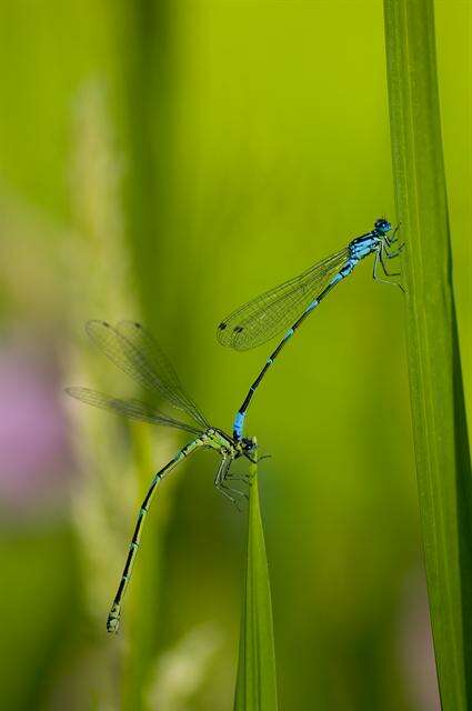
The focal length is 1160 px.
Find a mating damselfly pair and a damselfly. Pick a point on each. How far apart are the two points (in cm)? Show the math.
Mating damselfly pair: pixel (230, 334), depth ≈ 14.7 cm
Damselfly: pixel (169, 388), depth ≈ 14.8 cm
Gap in the image plane ≈ 1.0 cm
Depth gap = 14.8 - 14.7 = 0.1 cm
Distance = sqrt(gap in the image plane^2 + depth gap^2) = sqrt(1.0^2 + 0.1^2) = 1.0 cm
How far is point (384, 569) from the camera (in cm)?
15.0
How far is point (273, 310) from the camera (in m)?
0.151
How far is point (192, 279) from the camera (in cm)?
14.9
